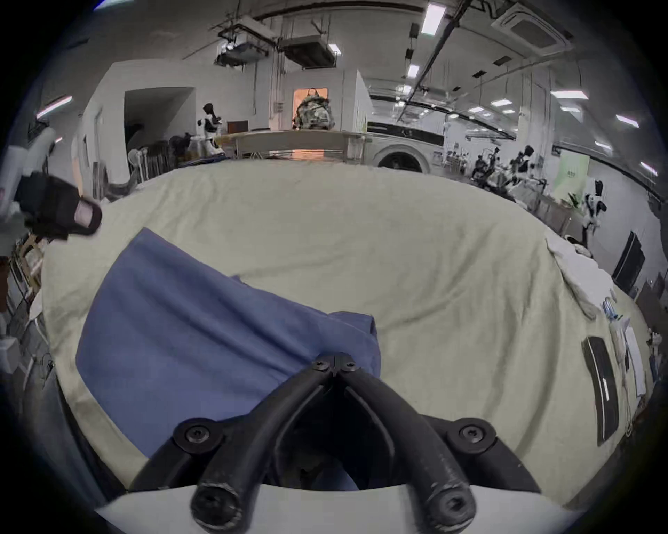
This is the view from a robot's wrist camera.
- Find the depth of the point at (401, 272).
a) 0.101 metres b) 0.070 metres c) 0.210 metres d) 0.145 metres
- c) 0.210 metres
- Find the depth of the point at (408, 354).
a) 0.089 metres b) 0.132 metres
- b) 0.132 metres
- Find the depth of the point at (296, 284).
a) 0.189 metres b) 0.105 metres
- a) 0.189 metres
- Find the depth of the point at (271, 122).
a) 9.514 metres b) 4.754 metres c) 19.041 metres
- b) 4.754 metres
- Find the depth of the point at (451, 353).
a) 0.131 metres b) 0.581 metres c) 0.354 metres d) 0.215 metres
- a) 0.131 metres
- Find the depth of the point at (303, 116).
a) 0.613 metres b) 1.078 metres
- b) 1.078 metres
